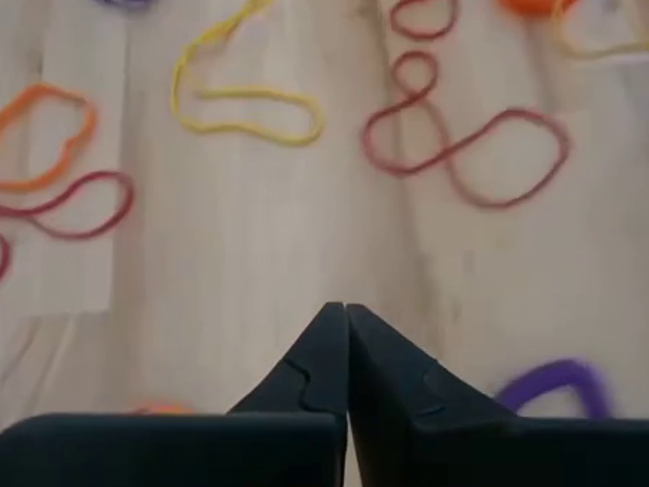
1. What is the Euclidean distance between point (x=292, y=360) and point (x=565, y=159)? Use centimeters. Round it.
Around 20 centimeters, point to point.
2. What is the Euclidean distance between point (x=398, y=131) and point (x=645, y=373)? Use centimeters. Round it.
Around 15 centimeters, point to point.
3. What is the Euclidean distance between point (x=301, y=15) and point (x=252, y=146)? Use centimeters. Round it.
Around 8 centimeters, point to point.
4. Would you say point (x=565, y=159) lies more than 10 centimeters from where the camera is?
yep
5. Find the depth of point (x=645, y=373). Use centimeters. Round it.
Close to 19 centimeters.
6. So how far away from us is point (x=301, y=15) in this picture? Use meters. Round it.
About 0.25 meters.
